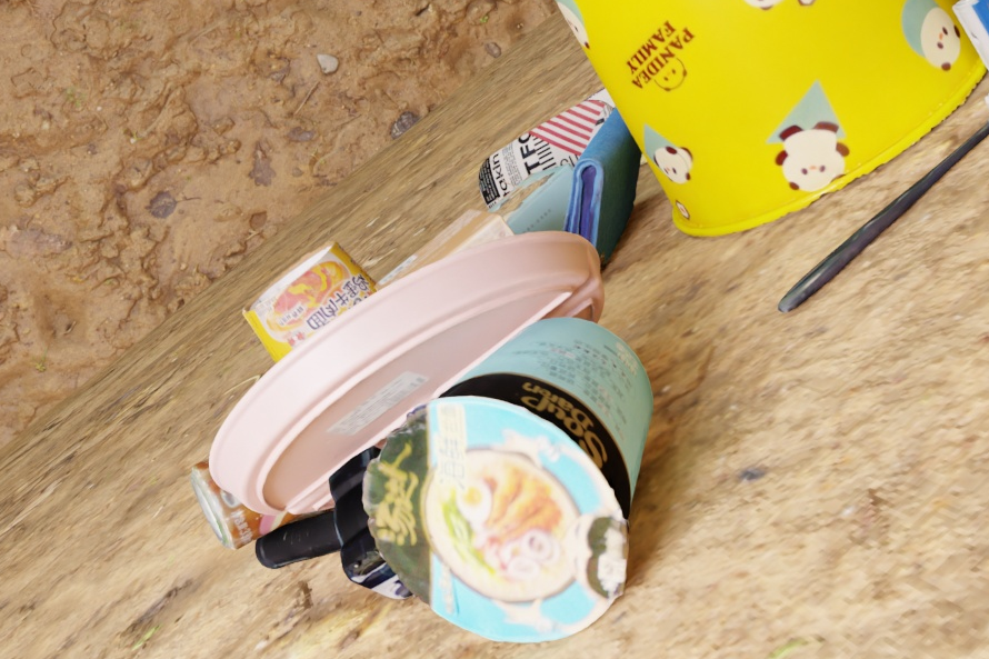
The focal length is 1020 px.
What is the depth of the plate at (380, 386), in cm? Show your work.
Endpoints: (223, 491), (586, 239)
Physical size ≈ 23.1 cm
Size in the image = √((586 − 223)² + (491 − 239)²) = 442 px
Depth = focal length × physical size / size in the image = 1020 × 23.1 / 442 = 53.3 cm
